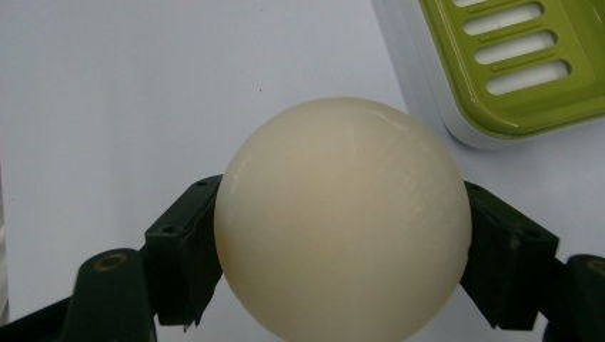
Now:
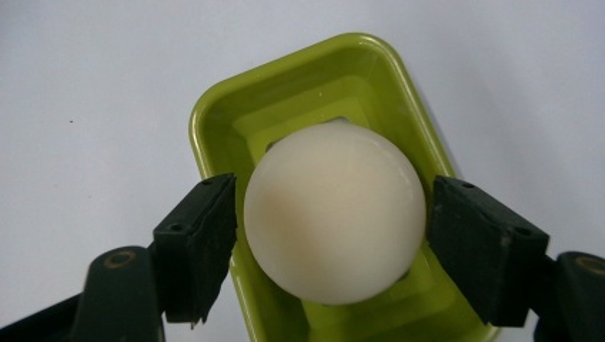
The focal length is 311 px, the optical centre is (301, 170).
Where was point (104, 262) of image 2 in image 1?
on the gripper
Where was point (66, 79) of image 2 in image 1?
out of view
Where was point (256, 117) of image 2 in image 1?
out of view
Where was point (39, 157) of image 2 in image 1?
out of view
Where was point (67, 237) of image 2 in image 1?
[238, 44]
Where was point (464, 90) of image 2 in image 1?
out of view
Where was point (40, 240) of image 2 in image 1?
[211, 45]
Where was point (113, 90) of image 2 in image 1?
out of view
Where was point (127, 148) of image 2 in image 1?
out of view
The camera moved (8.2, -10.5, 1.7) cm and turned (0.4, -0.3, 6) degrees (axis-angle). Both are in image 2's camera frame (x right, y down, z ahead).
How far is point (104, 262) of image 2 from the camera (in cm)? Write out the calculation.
Same point in image 1: it moves with the camera, so can't triangulate
Estimated depth: about 6.4 cm
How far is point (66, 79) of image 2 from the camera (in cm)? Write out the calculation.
Same point in image 1: out of view, so can't triangulate
Estimated depth: about 18.2 cm
